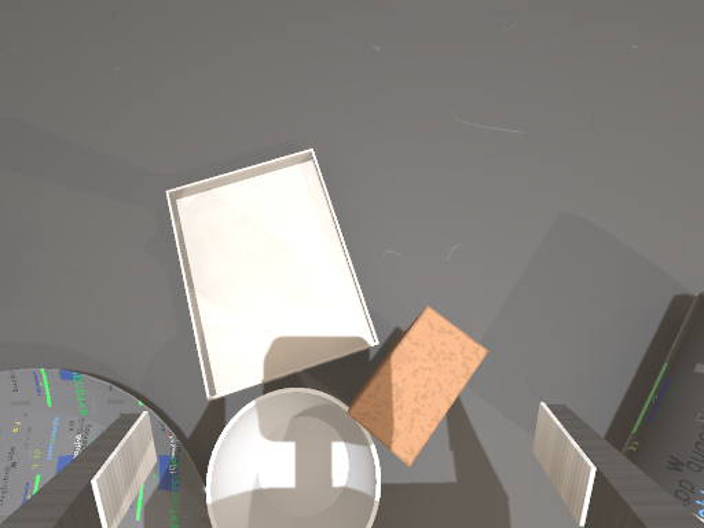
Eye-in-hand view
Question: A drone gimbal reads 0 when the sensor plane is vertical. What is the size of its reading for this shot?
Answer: ~73°

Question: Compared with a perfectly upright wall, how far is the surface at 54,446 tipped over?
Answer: ~90°

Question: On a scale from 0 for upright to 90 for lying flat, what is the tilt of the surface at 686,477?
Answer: ~41°

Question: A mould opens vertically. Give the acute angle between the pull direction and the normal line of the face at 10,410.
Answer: ~23°

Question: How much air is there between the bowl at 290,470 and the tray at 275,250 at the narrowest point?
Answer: ~0.6 inches

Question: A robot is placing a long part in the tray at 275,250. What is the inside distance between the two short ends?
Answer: ~5.2 inches

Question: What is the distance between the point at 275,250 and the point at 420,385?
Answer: ~5.6 inches

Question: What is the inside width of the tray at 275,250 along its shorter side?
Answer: ~3.8 inches

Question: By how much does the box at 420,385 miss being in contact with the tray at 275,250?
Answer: ~0.3 inches

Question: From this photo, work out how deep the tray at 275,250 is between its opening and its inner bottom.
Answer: ~0.4 inches

